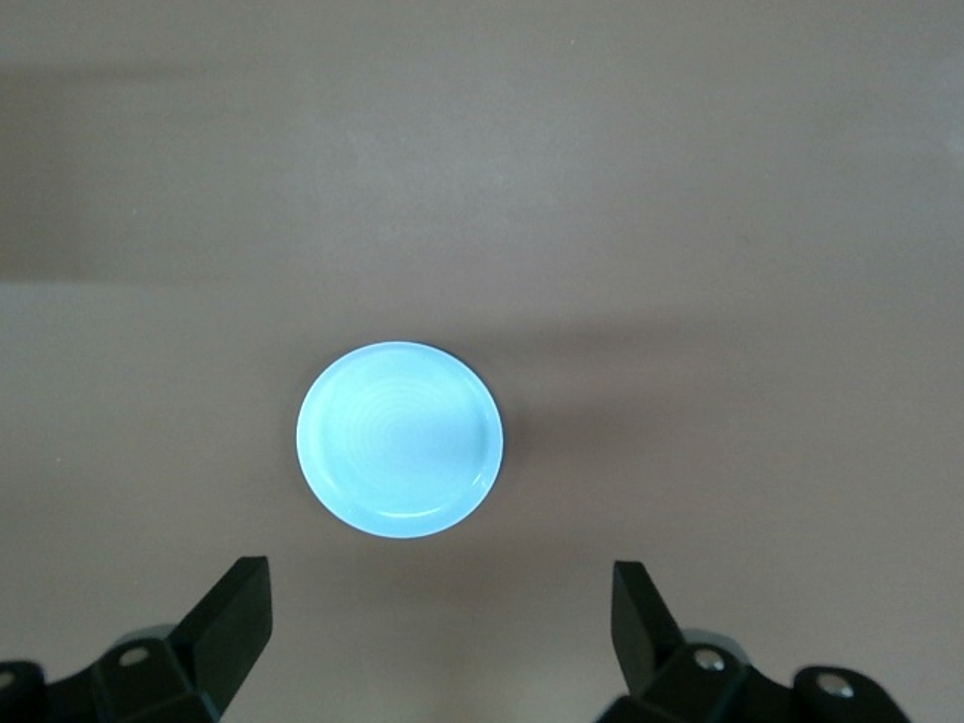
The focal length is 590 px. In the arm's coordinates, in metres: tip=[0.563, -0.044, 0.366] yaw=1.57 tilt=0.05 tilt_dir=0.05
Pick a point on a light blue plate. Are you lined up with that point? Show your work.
Light blue plate: at (399, 425)
Where the gripper would land: (468, 362)
Offset right in the picture ≈ -0.064 m
Offset up in the picture ≈ -0.057 m
Picture right, in the arm's axes = (cos(yaw), sin(yaw)) = (cos(1.57), sin(1.57)) = (0.001, 1.000)
Picture up, in the arm's axes = (-sin(yaw), cos(yaw)) = (-1.000, 0.001)
Move = offset right · picture right + offset up · picture up = -0.064 · (0.001, 1.000) + (-0.057) · (-1.000, 0.001) = (0.057, -0.064) m
Goal = tip + move = (0.563, -0.044) + (0.057, -0.064) = (0.620, -0.108) m
Length of the move = √(0.057² + (-0.064)²) = 0.086 m
Lined up (within 0.02 m)? 0.086 ≥ 0.02, so no
